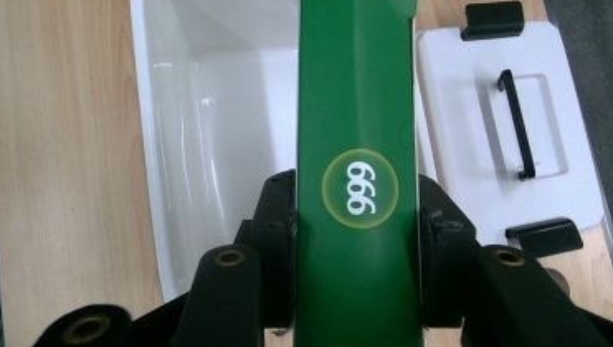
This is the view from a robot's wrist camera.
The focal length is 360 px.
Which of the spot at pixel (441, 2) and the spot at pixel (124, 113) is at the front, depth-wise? The spot at pixel (124, 113).
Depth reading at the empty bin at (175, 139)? About 33.3 centimetres.
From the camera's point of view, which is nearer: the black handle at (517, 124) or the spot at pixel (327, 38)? The spot at pixel (327, 38).
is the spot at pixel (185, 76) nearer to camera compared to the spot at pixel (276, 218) No.
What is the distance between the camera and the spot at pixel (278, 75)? About 36.3 centimetres.
